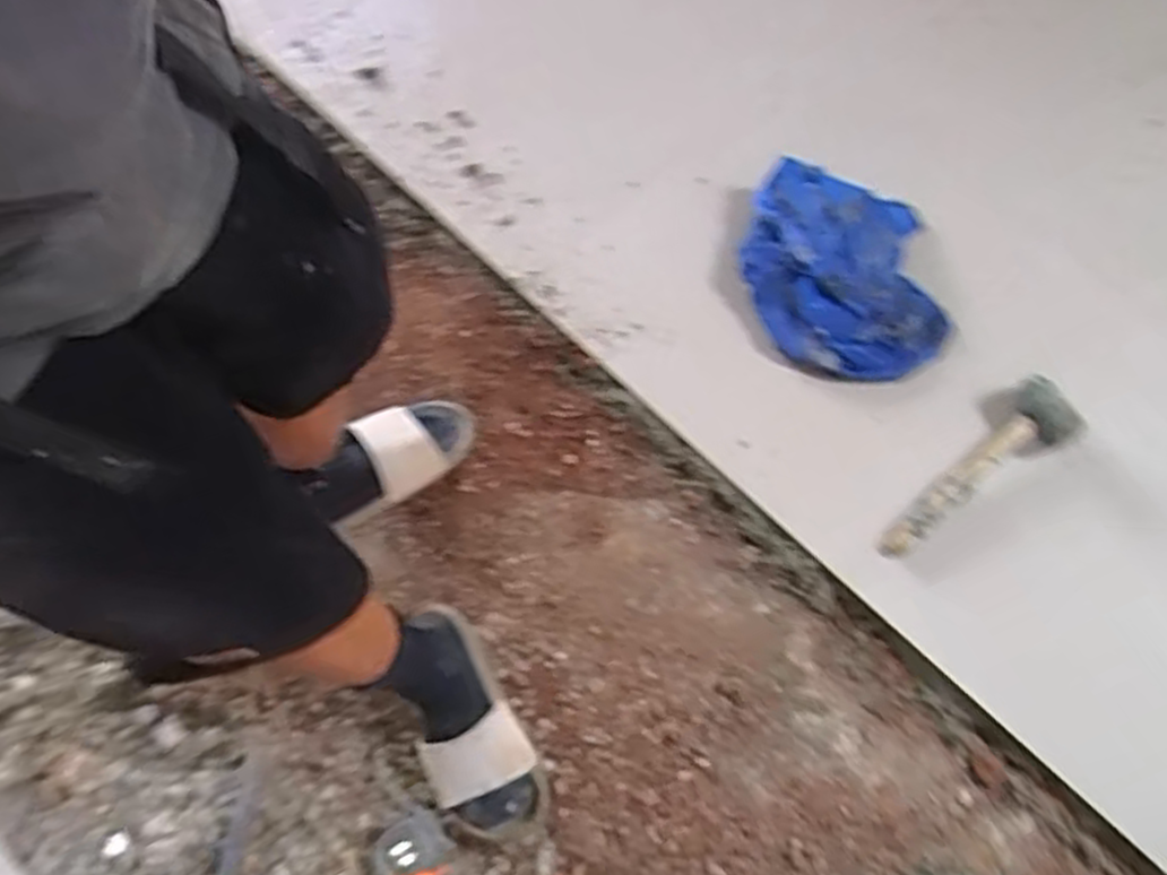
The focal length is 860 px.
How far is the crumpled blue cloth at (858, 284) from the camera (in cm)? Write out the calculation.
Endpoints: (838, 176), (838, 380)
Actual size ≈ 28.8 cm
Apparent size = 380 - 176 = 204 px
Depth = focal length * actual size / apparent size = 860 * 28.8 / 204 = 121.4 cm
